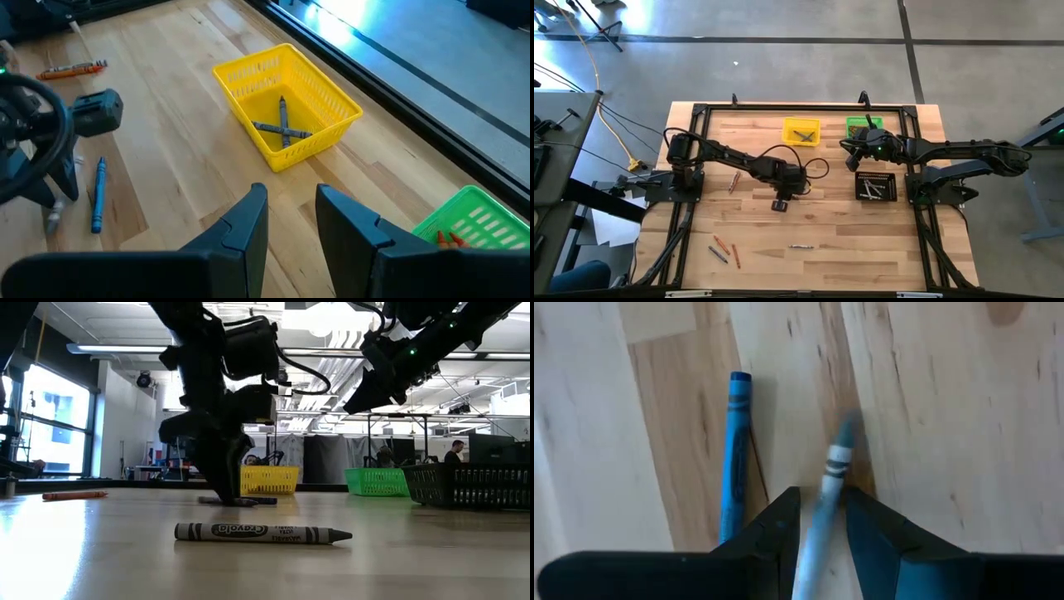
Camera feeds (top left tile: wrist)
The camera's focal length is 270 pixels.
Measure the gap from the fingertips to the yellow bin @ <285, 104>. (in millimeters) About 261 millimeters straight-line.
